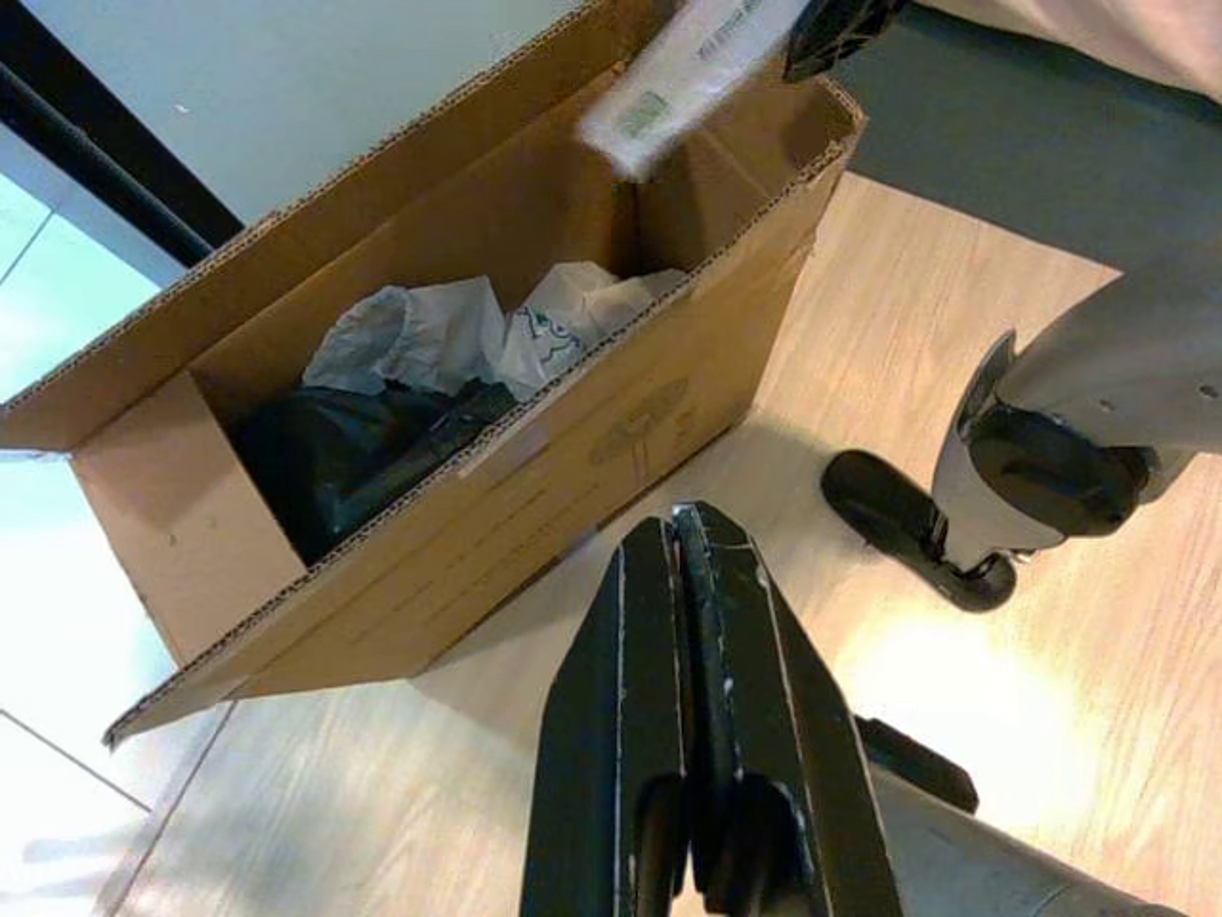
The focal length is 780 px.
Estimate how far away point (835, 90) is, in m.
0.339
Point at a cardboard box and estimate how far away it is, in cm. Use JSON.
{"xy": [489, 190], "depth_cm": 49.0}
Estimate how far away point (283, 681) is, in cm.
42.5
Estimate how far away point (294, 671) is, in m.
0.426
